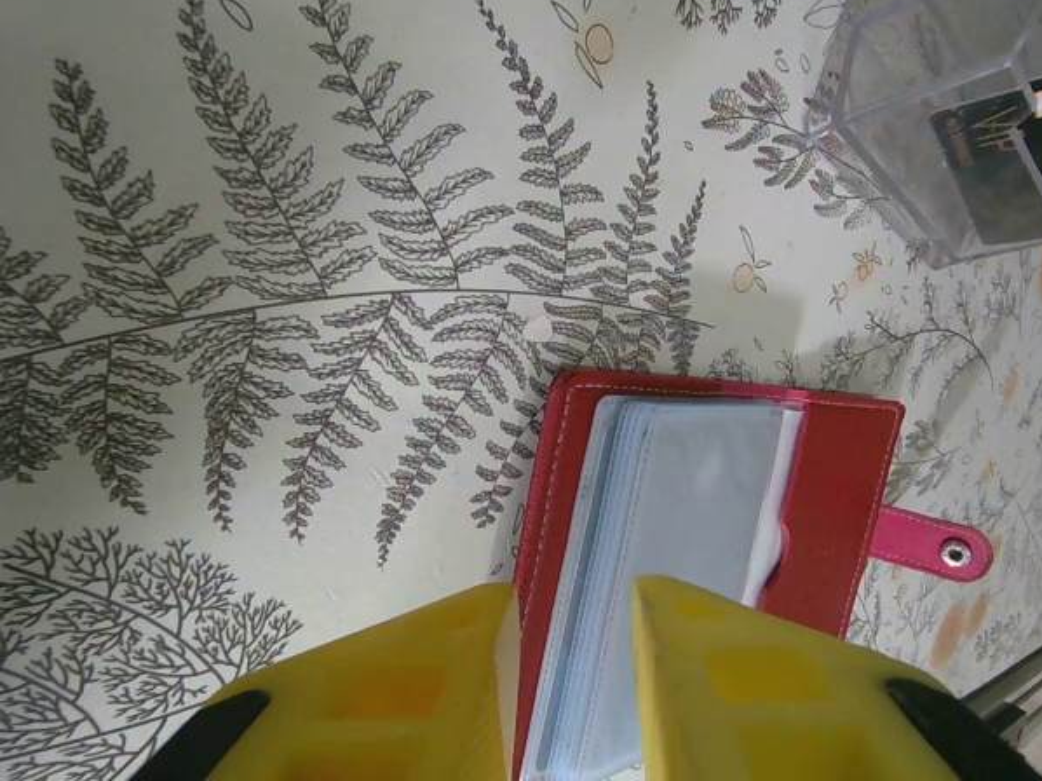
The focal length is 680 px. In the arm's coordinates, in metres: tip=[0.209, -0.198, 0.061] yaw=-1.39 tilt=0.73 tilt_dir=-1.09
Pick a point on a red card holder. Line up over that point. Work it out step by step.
Red card holder: at (833, 515)
Where the gripper would land: (408, 498)
Gap right in the picture: about 0.147 m
Gap up in the picture: about -0.049 m
Picture right, in the arm's axes = (cos(yaw), sin(yaw)) = (cos(-1.39), sin(-1.39)) = (0.180, -0.984)
Picture up, in the arm's axes = (-sin(yaw), cos(yaw)) = (0.984, 0.180)
Move = gap right * picture right + gap up * picture up = 0.147 * (0.180, -0.984) + (-0.049) * (0.984, 0.180) = (-0.022, -0.153) m
Goal = tip + move = (0.209, -0.198) + (-0.022, -0.153) = (0.187, -0.351) m
Distance to move = sqrt((-0.022)^2 + (-0.153)^2) = 0.155 m
Lined up already (within 0.02 m)? 0.155 >= 0.02, so no
